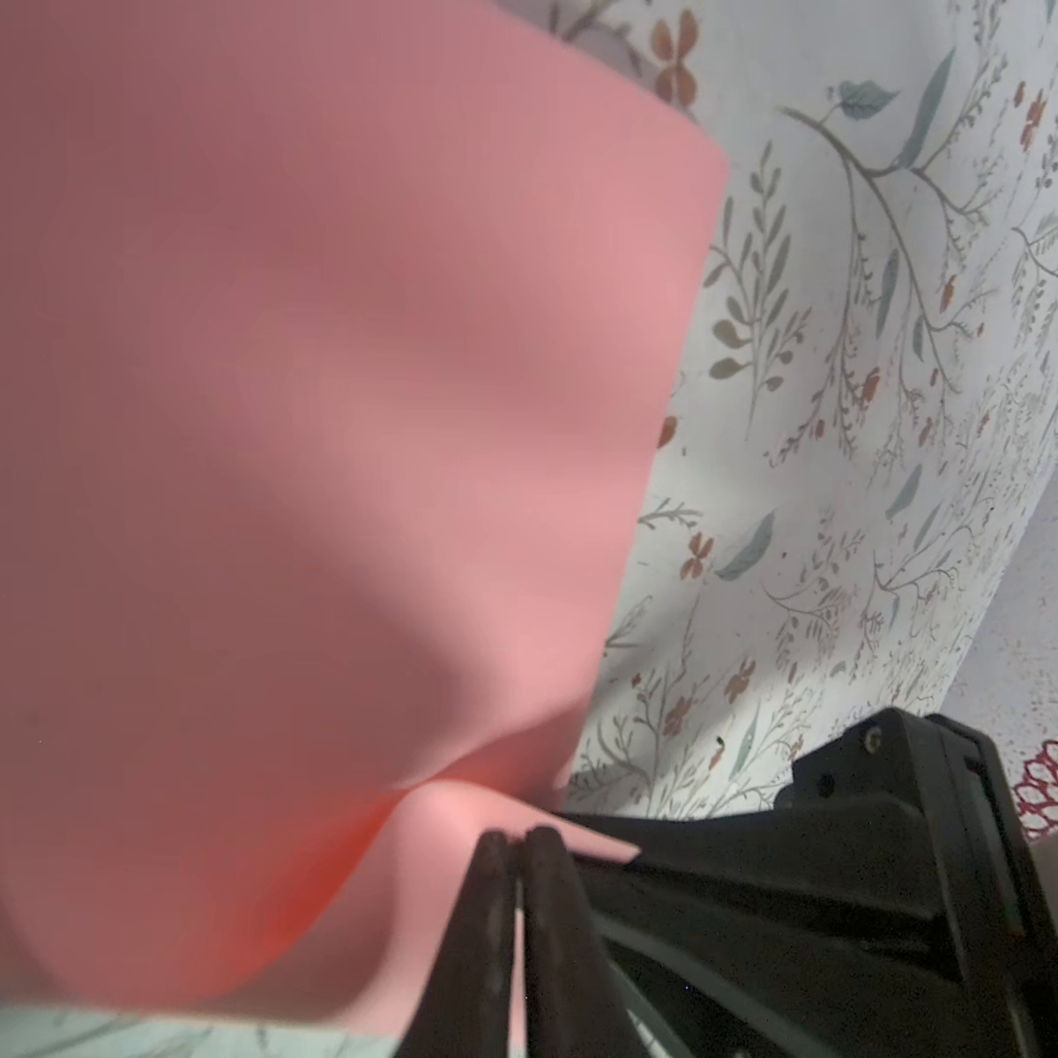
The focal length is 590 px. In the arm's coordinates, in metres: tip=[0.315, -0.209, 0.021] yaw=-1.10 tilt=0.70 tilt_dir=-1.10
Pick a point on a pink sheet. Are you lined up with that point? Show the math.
Pink sheet: pixel (260, 629)
Where the gripper would land if it went straight down: (462, 798)
Offset right in the image ≈ -0.025 m
Offset up in the image ≈ 0.043 m
Image right, in the arm's axes = (cos(yaw), sin(yaw)) = (cos(-1.10), sin(-1.10)) = (0.454, -0.891)
Image up, in the arm's axes = (-sin(yaw), cos(yaw)) = (0.891, 0.454)
Move = offset right * image right + offset up * image up = -0.025 * (0.454, -0.891) + 0.043 * (0.891, 0.454) = (0.027, 0.042) m
Target = tip + move = (0.315, -0.209) + (0.027, 0.042) = (0.342, -0.167) m
Distance to move = sqrt(0.027^2 + 0.042^2) = 0.050 m
Lined up (within 0.02 m)? 0.050 >= 0.02, so no
